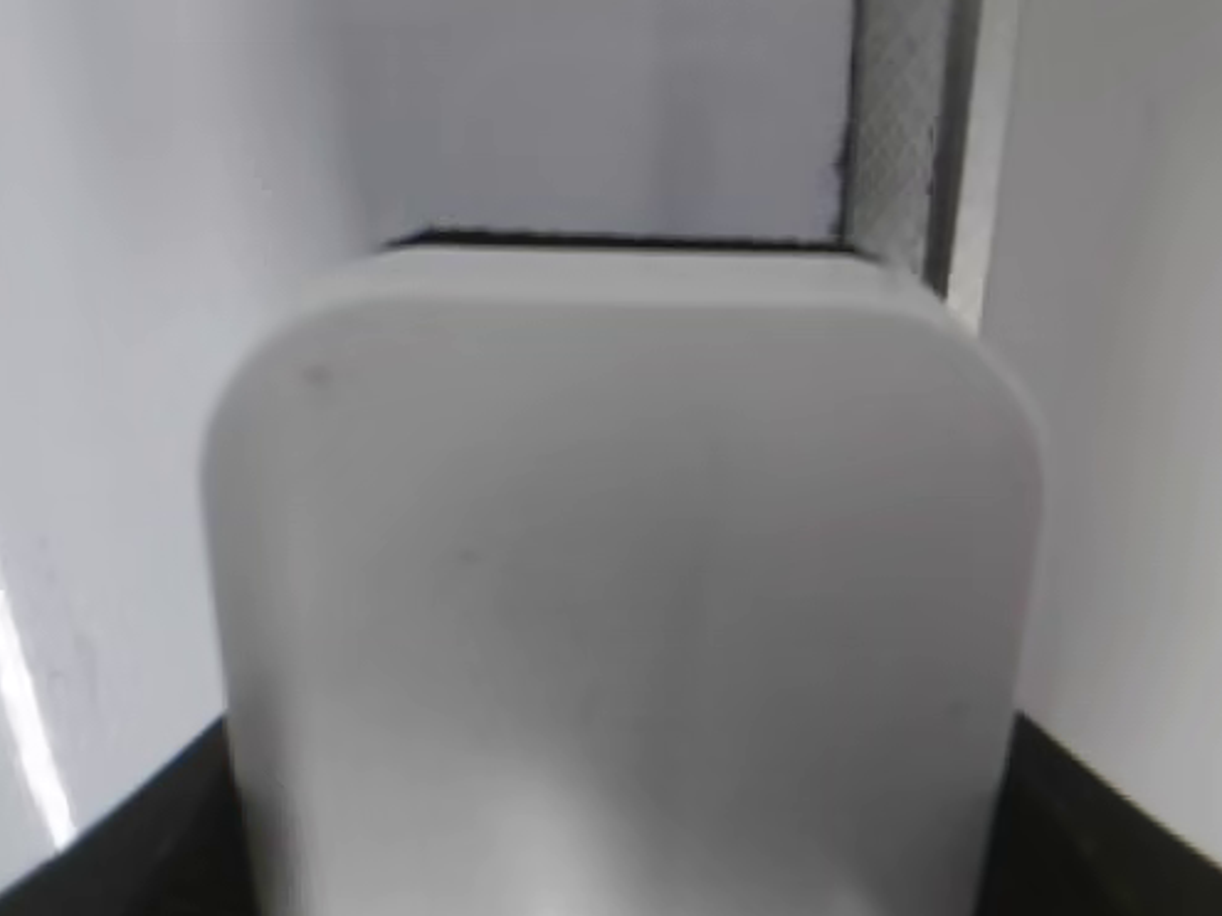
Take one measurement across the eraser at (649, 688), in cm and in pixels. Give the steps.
Physical span ~ 6.0 cm
Edges: (228, 688), (1013, 688)
Apparent span = 1013 - 228 = 785 px
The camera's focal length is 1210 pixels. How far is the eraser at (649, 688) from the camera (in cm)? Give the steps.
Distance from the camera = focal length * physical span / apparent span = 1210 * 6.0 / 785 = 9.2 cm
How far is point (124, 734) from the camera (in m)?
0.201
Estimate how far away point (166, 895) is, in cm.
8.3
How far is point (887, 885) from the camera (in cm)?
9.9
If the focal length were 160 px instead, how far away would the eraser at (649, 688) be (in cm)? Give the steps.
Distance from the camera = focal length * physical span / apparent span = 160 * 6.0 / 785 = 1.2 cm
